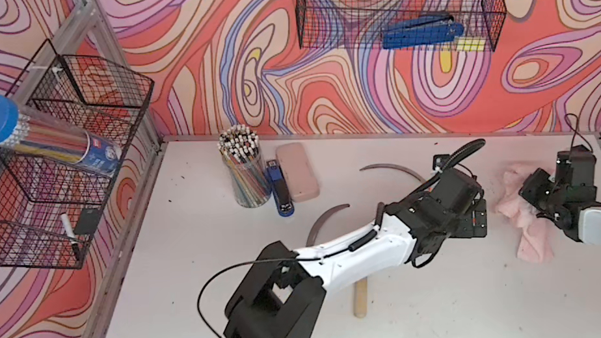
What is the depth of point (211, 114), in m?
1.21
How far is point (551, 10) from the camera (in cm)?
100.9
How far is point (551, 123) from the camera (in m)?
1.26
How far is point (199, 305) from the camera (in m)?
0.54
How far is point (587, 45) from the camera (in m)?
1.07
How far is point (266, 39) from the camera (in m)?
1.06
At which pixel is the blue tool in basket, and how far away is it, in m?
(441, 30), 0.873 m
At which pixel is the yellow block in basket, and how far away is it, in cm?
(472, 43), 85.8 cm
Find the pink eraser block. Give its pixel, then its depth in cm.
(304, 186), 109.8 cm
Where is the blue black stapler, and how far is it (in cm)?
(284, 205), 106.9 cm
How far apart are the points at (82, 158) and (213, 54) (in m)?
0.43
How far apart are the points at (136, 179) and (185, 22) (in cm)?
41.6
